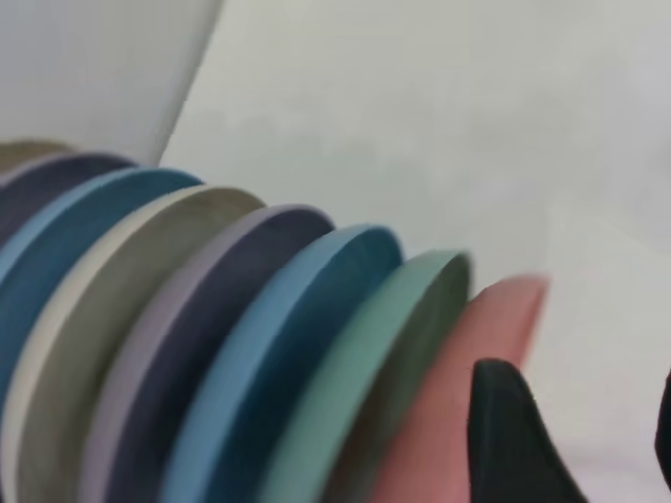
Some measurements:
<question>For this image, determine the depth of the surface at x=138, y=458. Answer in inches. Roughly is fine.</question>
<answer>The surface at x=138, y=458 sits about 9 inches away.</answer>
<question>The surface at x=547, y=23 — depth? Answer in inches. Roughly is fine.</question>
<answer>The depth is 17 inches.</answer>
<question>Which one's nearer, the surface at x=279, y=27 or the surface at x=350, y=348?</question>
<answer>The surface at x=350, y=348 is closest.</answer>
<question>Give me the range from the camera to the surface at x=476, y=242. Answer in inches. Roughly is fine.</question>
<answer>Close to 16 inches.</answer>
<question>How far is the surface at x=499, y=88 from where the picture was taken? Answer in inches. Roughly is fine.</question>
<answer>It's 17 inches away.</answer>
